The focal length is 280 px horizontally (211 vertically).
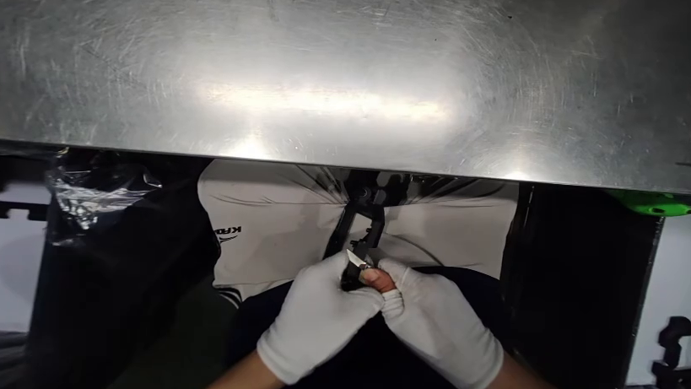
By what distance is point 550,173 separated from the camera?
212 mm

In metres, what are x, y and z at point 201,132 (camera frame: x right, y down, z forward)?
(-0.101, -0.059, 0.209)

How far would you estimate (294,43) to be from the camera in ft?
0.627

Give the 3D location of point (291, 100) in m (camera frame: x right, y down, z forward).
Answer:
(-0.038, -0.091, 0.201)

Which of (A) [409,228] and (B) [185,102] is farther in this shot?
(A) [409,228]

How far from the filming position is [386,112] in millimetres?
200

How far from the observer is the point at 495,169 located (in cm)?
21.2

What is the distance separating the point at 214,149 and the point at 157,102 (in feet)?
0.182

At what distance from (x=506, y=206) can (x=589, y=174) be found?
0.154 m

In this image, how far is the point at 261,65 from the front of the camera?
0.643 feet

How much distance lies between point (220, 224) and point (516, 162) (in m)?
0.345

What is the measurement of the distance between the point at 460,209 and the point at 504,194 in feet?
0.222

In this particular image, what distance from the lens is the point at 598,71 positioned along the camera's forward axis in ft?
0.623

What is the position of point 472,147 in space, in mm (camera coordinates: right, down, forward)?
(103, -50, 206)

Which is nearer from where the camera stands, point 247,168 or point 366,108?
point 366,108

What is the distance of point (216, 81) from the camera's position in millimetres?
200

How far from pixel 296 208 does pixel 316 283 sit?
0.431ft

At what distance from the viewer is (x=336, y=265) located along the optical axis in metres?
0.272

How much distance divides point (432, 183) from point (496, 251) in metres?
0.157

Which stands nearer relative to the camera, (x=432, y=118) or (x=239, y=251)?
(x=432, y=118)

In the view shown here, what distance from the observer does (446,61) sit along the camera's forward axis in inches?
7.49
